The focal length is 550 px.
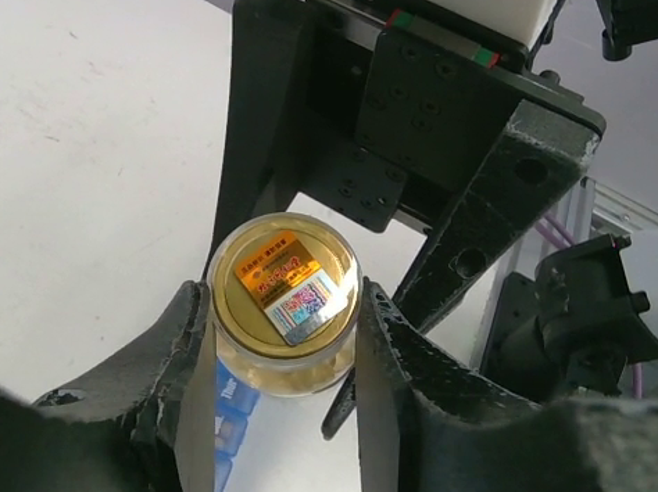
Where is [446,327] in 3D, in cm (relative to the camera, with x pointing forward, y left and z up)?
(48.5, -10.2, -7.1)

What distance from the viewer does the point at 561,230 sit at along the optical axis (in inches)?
23.16

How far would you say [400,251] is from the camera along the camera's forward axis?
513mm

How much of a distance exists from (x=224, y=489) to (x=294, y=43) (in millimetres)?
305

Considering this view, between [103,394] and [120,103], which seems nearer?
[103,394]

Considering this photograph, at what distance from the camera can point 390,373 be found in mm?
86

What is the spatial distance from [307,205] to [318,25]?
13.87 inches

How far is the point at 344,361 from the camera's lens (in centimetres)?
14.9

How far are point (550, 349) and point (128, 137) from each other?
1.291 feet

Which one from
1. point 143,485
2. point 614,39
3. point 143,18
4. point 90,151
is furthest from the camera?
point 143,18

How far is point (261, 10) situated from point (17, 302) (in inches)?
12.99

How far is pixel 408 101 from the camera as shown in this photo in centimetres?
15.6

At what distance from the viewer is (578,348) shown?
0.378 m

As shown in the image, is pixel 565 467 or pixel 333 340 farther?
pixel 333 340

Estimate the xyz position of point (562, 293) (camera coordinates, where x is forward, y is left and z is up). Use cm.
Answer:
(38.7, -16.1, -3.2)

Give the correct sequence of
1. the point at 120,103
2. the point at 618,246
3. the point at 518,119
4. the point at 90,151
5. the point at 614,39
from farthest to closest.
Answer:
1. the point at 120,103
2. the point at 90,151
3. the point at 618,246
4. the point at 614,39
5. the point at 518,119

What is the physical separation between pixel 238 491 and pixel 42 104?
378 millimetres

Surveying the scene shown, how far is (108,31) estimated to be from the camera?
1.847ft

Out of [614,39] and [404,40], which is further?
[614,39]

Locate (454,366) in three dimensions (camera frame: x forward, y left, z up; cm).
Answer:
(9.0, -2.0, -2.0)

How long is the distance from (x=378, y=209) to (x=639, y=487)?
7.13 inches

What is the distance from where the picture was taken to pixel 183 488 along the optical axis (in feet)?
0.258

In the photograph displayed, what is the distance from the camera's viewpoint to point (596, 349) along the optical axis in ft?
1.221
